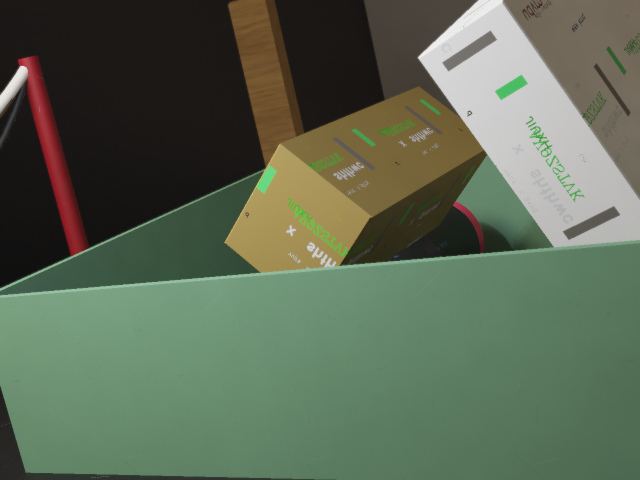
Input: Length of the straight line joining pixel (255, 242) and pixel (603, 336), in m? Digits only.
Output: 0.216
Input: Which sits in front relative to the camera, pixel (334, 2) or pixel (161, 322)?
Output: pixel (161, 322)
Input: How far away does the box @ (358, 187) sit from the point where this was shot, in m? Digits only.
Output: 0.640
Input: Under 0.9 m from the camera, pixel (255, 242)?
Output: yes
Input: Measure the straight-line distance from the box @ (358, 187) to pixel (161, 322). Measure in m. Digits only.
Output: 0.138
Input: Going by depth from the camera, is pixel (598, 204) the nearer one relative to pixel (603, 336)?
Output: no
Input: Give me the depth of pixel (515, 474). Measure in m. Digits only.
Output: 0.578
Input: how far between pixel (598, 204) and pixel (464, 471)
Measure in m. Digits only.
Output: 0.163
